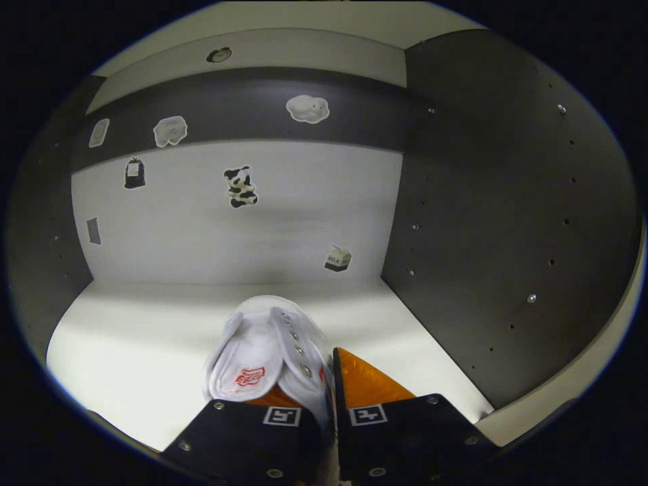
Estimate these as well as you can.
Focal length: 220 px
Query: Depth to point column 279, row 242, please. (in cm) Format: JSON
Result: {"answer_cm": 27.5}
Query: Depth to point column 358, row 131, please. (in cm) Format: JSON
Result: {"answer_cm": 22.9}
Query: Depth to point column 248, row 152, please. (in cm) Format: JSON
Result: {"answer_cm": 21.3}
Query: Depth to point column 345, row 402, please. (in cm) Format: JSON
Result: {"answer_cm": 7.0}
Query: Depth to point column 437, row 169, please. (in cm) Format: JSON
Result: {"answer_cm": 19.9}
Query: Depth to point column 223, row 283, please. (in cm) Format: JSON
Result: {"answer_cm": 28.3}
Query: What distance is point column 482, row 308 from the camera at (cm)? Format: JSON
Result: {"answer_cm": 14.5}
